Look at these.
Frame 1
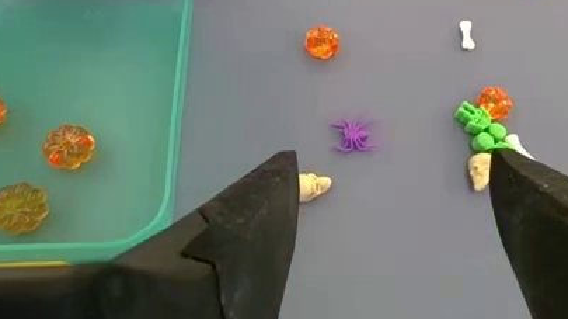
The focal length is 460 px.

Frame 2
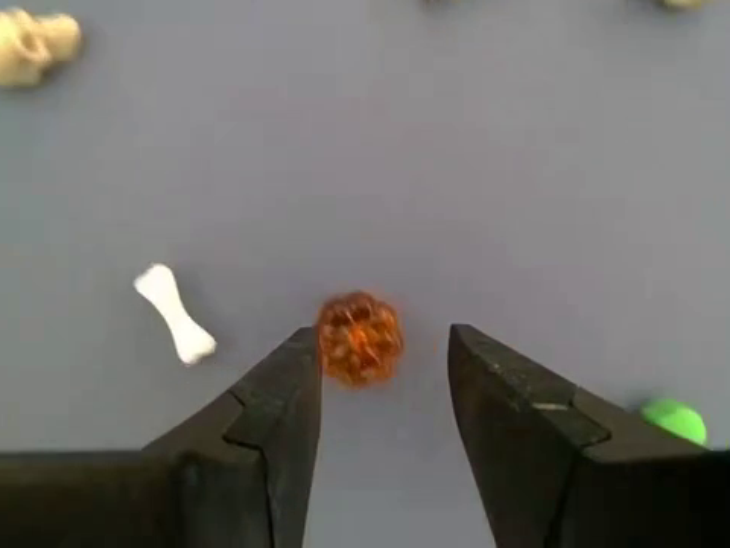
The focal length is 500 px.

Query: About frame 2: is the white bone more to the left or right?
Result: left
